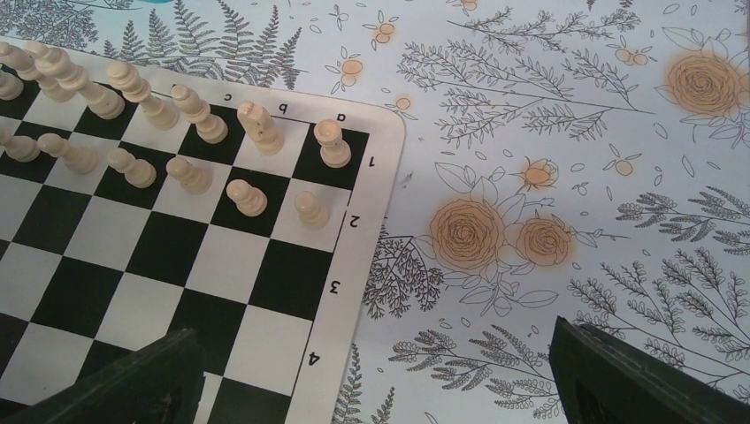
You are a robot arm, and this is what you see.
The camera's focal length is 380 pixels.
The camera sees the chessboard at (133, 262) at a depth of 21.0 centimeters.
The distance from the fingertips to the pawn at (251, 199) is 13.3 centimeters.
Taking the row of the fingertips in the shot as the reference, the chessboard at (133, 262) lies above it.
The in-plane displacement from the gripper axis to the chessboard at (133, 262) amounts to 14.0 centimeters to the left and 4.2 centimeters down.
